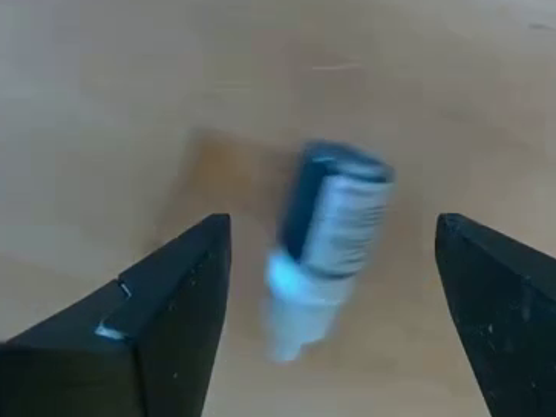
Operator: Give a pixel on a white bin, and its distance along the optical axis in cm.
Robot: no white bin in view
Operator: Which gripper-frame move puts the fingers right at the small dropper bottle @ 333,207?
Robot: 0.4 cm left, 1.2 cm up, 0.8 cm back
